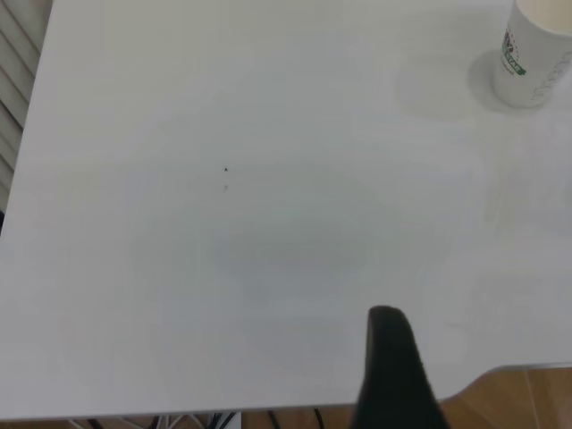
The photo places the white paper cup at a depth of 0.486 metres.
